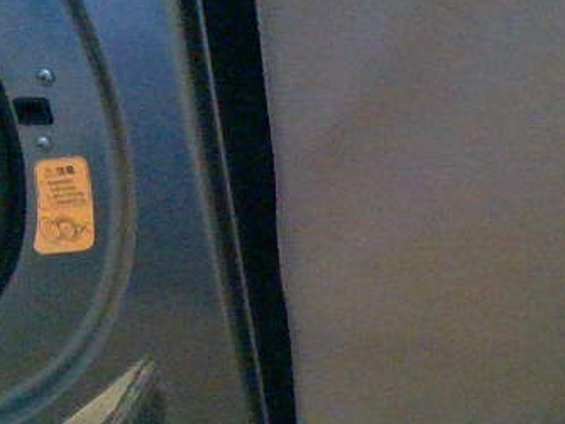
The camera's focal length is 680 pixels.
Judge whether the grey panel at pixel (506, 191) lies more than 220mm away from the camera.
Yes.

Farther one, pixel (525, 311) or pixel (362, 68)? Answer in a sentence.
The farther one is pixel (525, 311).

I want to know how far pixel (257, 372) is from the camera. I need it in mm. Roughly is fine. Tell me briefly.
470mm or so.

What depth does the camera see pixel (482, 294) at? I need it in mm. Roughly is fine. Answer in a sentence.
I'd say 409mm.

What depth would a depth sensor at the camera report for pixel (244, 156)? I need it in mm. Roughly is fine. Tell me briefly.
Depth: 405mm.

